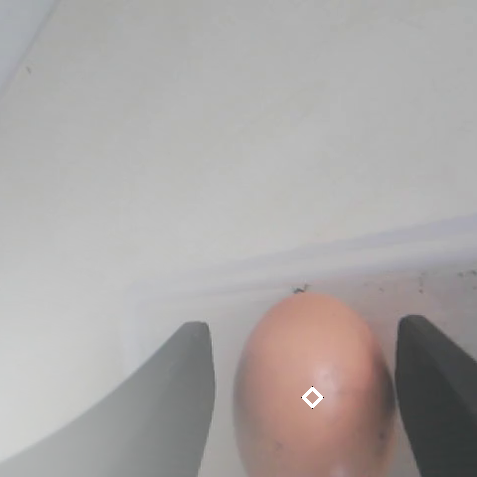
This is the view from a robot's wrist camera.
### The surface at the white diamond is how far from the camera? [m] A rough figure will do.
approximately 0.10 m

